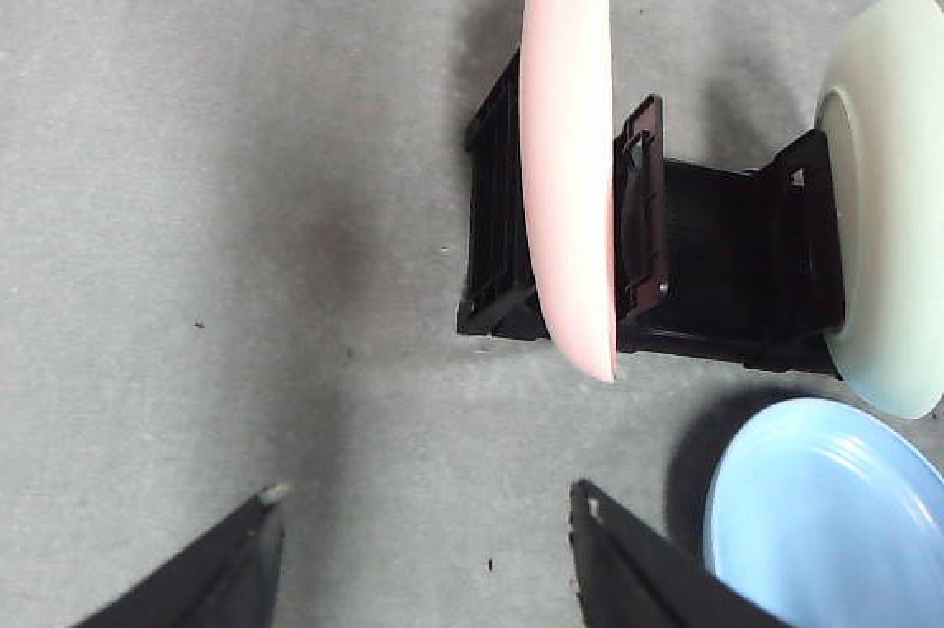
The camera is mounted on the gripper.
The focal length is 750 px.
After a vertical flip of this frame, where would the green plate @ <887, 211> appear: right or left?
right
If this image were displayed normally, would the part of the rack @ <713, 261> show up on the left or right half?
right
